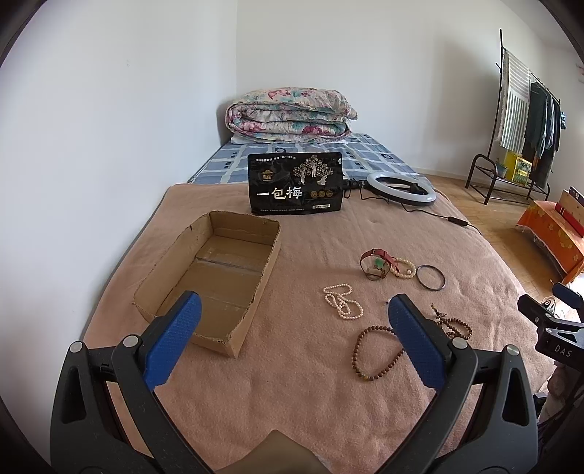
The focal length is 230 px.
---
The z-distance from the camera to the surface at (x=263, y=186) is 53.5 centimeters.
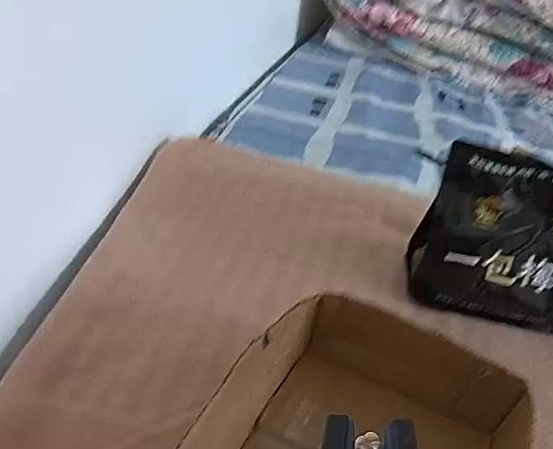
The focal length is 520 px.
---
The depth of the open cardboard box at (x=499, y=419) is 32.1 centimeters.
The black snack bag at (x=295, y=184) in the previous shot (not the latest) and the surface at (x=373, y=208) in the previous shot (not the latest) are 23.8 centimeters apart.
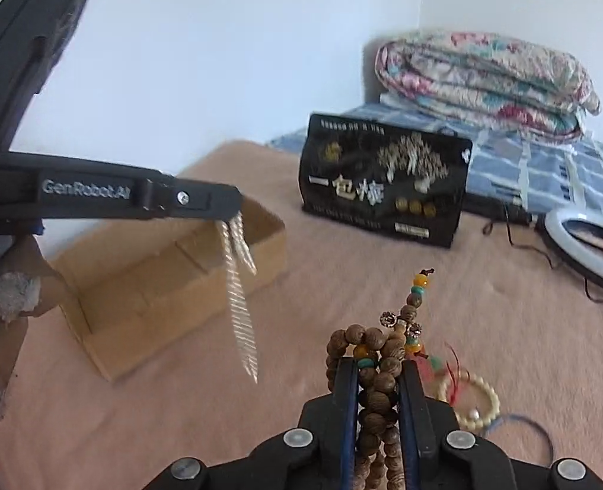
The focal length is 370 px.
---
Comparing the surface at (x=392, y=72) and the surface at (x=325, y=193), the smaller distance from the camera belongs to the surface at (x=325, y=193).
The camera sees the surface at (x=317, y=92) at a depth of 100.0 centimeters.
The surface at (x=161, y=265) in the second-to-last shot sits 45.0 centimeters from the camera.
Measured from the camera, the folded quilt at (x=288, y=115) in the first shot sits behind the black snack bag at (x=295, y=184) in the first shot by 59.2 centimeters.
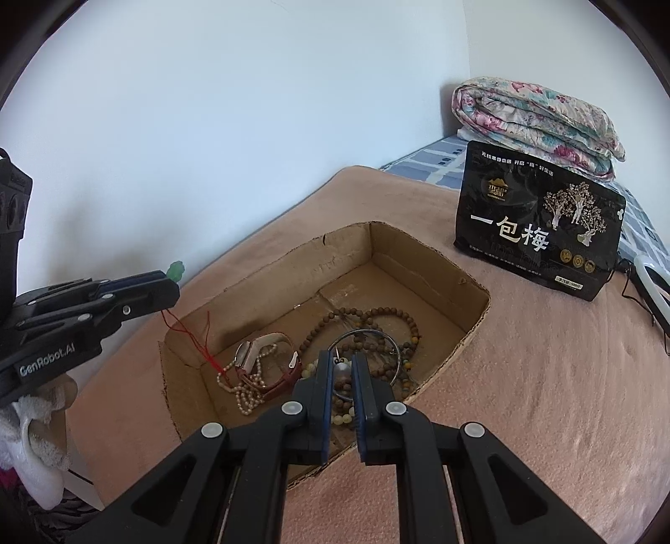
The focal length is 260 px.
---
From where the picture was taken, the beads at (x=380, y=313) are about 25.7 centimeters away.
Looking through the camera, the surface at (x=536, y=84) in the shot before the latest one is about 86.2 centimeters away.
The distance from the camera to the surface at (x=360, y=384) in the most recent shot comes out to 9.1 centimeters.
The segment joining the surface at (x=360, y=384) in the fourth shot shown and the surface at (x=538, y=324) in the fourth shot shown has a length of 25.7 centimeters.
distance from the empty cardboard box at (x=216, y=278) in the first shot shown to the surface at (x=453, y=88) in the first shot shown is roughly 229.2 centimeters
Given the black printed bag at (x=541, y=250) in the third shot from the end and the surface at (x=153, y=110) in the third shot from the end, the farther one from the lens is the surface at (x=153, y=110) in the third shot from the end.
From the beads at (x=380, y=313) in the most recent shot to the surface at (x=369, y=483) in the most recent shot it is 16.2 centimeters.
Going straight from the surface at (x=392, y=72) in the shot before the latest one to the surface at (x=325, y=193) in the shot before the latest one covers 80.7 centimeters.
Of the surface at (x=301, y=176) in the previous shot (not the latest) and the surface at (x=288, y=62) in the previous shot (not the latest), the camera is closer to the surface at (x=301, y=176) in the previous shot (not the latest).
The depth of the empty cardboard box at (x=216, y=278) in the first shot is 38.1 centimeters.
